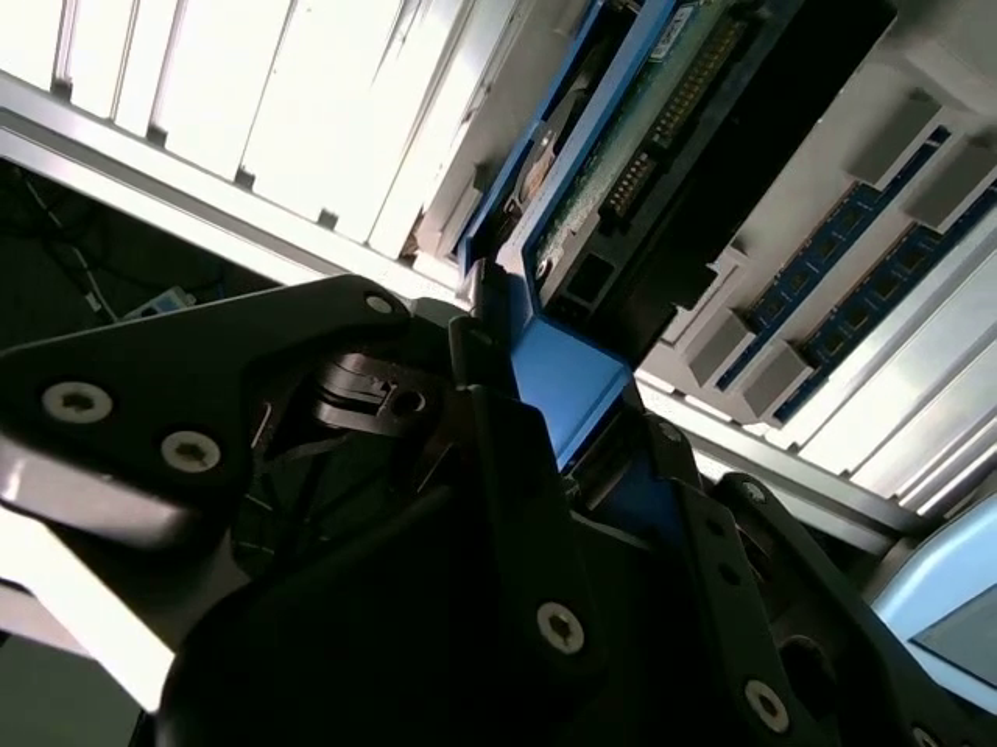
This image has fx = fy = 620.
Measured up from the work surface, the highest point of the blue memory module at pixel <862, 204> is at 0.028m.
